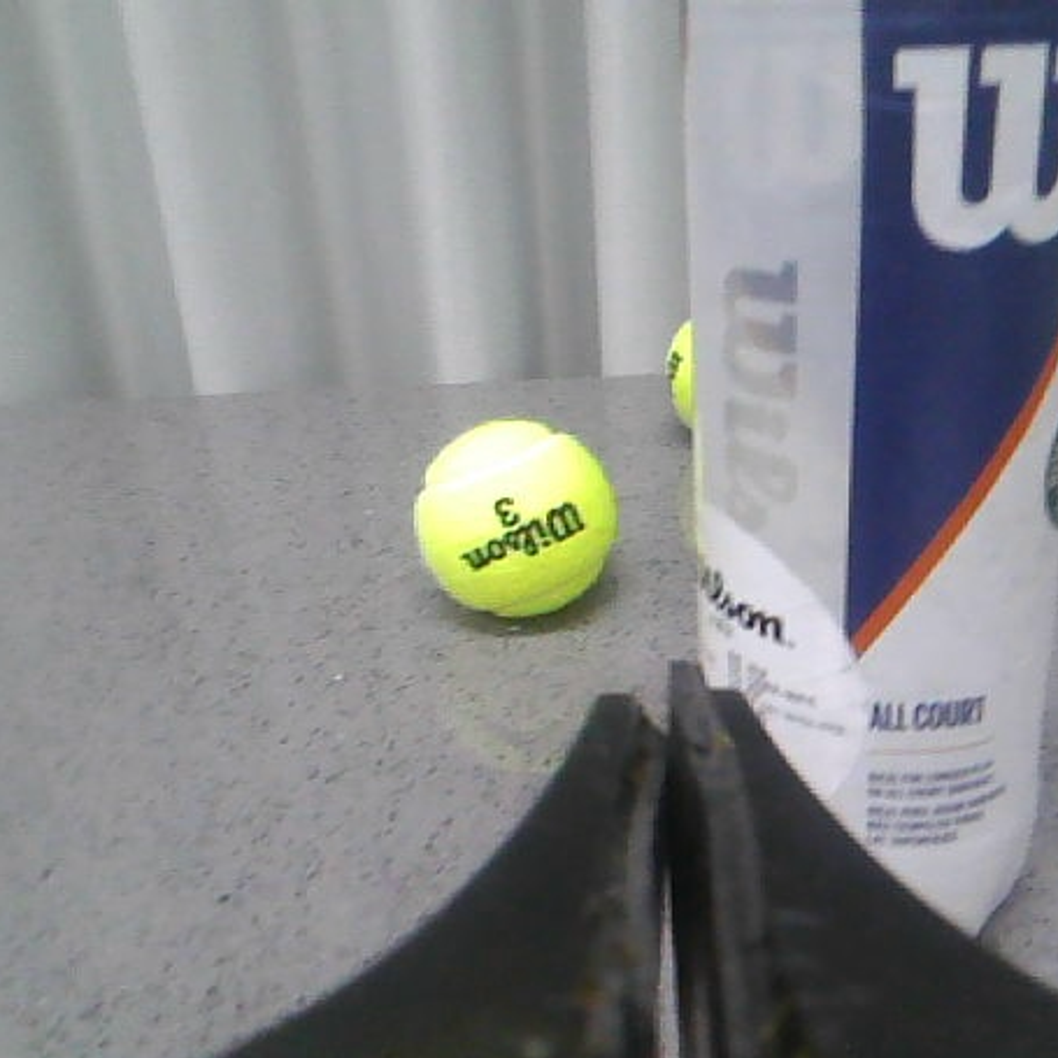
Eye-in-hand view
Q1. In this image, is the ball at <517, 510> narrower than 0.08 meters? Reply YES or NO.
A1. YES.

Q2. I'd like the distance from the camera to the ball at <517, 510>.
A2. Around 0.363 meters.

